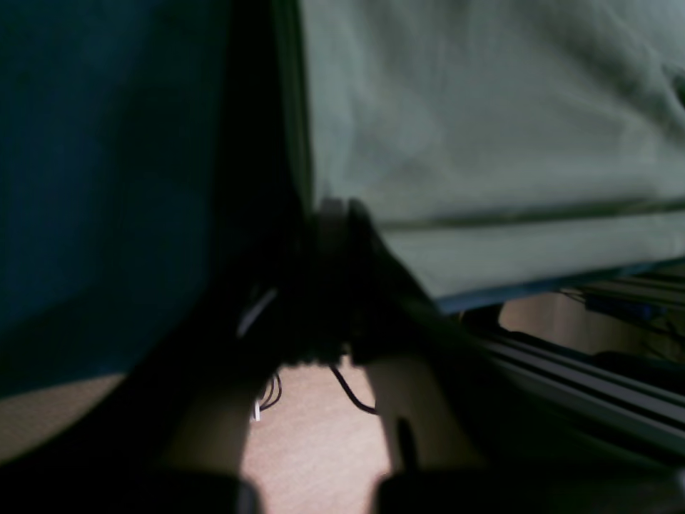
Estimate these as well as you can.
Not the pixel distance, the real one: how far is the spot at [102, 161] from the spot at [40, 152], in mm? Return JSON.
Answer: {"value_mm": 13}
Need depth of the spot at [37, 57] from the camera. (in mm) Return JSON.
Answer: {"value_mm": 85}
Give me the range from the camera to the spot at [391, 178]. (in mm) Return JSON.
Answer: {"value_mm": 147}
